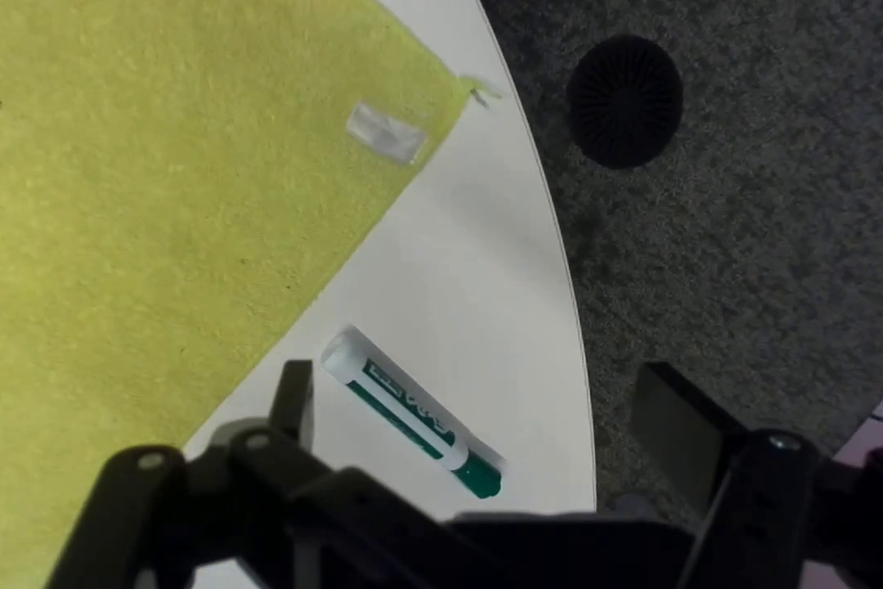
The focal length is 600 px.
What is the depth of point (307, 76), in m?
0.278
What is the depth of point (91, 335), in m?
0.290
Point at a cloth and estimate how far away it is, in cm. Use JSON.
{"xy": [82, 245], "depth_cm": 28.1}
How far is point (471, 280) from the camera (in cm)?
30.8
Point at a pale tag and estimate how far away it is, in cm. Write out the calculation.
Pixel: (385, 132)
Endpoints: (348, 117), (418, 150)
Apparent size = √((418 - 348)² + (150 - 117)²) = 77 px
Actual size ≈ 3.7 cm
Distance = focal length × actual size / apparent size = 600 × 3.7 / 77 = 28.8 cm
